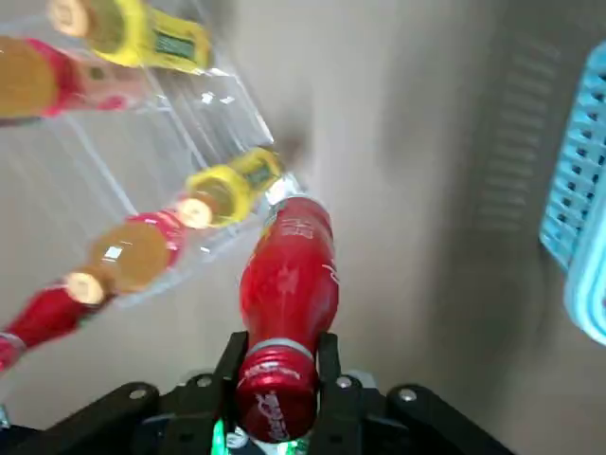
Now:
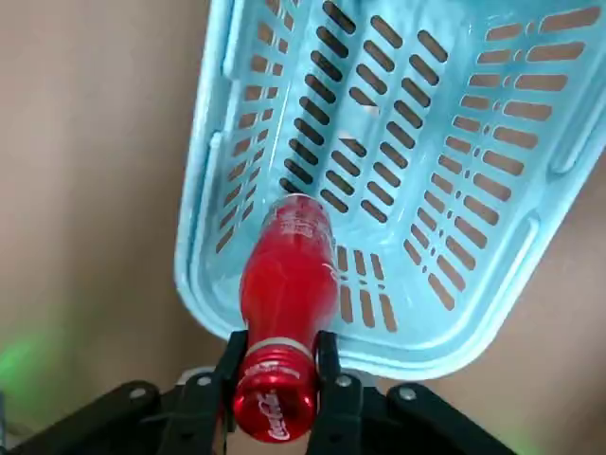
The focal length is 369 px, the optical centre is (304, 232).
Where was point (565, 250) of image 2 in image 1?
out of view
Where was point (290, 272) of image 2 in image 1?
moved
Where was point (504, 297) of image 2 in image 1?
out of view
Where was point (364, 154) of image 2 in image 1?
out of view
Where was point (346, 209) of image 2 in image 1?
out of view
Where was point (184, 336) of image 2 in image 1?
[464, 354]
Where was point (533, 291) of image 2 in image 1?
out of view
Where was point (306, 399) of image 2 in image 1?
moved
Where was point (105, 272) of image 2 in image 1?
[401, 309]
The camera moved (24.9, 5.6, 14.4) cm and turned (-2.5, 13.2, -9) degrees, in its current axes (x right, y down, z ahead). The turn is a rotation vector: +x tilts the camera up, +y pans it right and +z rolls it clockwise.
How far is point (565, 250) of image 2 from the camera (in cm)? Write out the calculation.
Match in image 1: out of view, so can't triangulate
Depth by eye ≈ 43.8 cm
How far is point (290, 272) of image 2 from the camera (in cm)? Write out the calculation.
Match in image 1: it moved, so can't triangulate
Depth by eye ≈ 17.3 cm
